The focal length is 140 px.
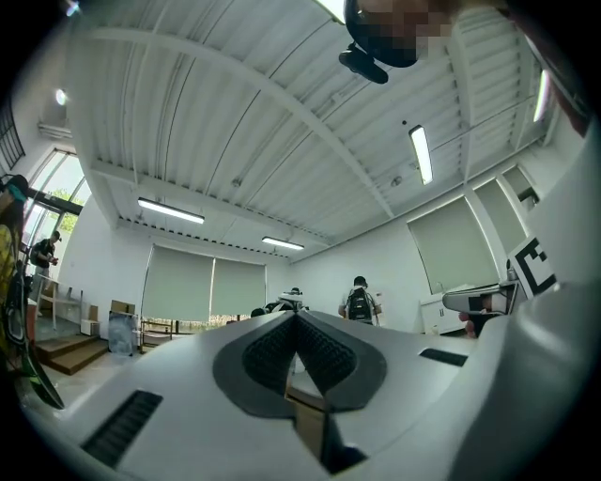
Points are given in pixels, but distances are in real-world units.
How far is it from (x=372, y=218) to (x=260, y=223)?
8.694 feet

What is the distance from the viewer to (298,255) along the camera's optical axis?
506.8 cm

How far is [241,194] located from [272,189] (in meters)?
0.532

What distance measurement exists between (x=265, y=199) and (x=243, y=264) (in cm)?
269.8

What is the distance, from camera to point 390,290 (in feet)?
9.053

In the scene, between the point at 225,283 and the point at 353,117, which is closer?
the point at 353,117

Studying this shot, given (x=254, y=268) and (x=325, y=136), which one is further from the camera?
(x=254, y=268)

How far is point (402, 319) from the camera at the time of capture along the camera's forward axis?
7.801 feet

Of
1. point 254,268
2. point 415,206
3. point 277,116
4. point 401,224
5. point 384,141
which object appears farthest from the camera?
point 254,268

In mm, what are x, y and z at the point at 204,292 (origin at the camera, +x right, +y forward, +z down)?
(-2504, 3248, 1394)

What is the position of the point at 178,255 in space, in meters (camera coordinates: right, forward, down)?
(-3.145, 3.078, 0.385)

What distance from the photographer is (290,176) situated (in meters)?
1.969

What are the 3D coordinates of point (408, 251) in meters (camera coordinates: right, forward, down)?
(2.466, 2.678, 0.241)

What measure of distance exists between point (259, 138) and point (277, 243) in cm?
214.3

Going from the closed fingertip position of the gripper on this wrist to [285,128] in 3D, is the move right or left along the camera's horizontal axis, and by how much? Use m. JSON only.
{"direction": "left", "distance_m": 0.153}

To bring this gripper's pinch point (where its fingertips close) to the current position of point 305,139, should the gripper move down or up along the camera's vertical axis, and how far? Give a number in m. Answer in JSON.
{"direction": "up", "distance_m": 1.253}

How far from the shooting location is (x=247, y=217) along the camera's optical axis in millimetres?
2480

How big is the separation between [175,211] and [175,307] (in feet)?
8.221

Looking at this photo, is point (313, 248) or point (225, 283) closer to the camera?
point (225, 283)

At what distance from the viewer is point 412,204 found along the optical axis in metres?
2.596

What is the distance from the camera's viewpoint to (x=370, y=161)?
1.781 metres

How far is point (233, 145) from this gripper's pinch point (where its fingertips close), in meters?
1.923

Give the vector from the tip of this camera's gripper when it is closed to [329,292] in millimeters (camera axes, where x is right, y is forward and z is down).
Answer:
(889, 3802, 1462)

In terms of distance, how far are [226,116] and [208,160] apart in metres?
0.653

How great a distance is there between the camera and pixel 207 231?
306.5 centimetres

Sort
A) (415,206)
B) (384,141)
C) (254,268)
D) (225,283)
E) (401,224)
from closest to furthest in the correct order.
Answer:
(384,141) < (415,206) < (401,224) < (225,283) < (254,268)

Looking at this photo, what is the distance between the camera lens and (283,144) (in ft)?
4.907
